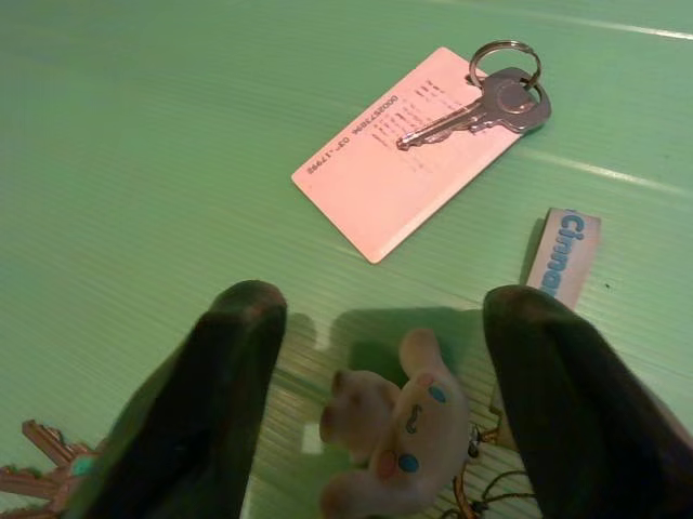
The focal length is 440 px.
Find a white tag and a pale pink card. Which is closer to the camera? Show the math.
White tag: pixel (563, 250), depth: about 12.9 cm
Pale pink card: pixel (407, 156), depth: about 15.3 cm
Compare the depths: 12.9 < 15.3
Answer: white tag
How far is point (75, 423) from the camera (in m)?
0.154
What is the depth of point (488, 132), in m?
0.149
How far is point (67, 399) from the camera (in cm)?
15.8
